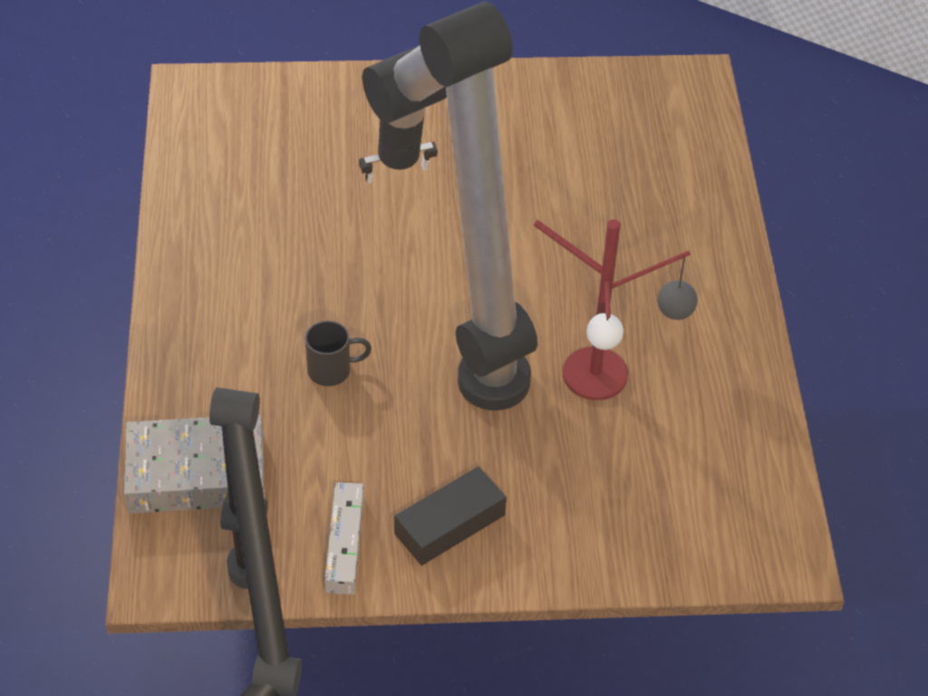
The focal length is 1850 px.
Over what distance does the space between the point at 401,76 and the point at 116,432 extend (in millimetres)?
1480

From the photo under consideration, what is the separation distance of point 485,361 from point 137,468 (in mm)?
580

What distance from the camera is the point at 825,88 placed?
186.49 inches

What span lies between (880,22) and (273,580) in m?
2.748

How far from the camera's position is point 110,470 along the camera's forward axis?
392.9 centimetres

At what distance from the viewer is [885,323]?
4238 mm

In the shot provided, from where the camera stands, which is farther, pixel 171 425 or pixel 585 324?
pixel 585 324

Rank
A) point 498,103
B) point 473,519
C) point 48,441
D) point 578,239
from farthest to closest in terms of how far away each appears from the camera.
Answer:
point 48,441 → point 498,103 → point 578,239 → point 473,519

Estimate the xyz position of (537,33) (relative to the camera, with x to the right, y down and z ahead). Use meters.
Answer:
(0.193, -0.821, 4.844)

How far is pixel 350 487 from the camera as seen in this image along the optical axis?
2942 millimetres

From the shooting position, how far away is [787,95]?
4716 millimetres

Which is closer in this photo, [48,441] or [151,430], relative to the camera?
[151,430]

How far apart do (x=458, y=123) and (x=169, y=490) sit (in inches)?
29.07

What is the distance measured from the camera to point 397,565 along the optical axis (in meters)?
2.896

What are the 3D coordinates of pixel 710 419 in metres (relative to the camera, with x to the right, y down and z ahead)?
(0.412, 0.119, 3.092)

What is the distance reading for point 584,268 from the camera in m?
3.299

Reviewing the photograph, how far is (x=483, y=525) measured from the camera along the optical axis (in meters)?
2.934
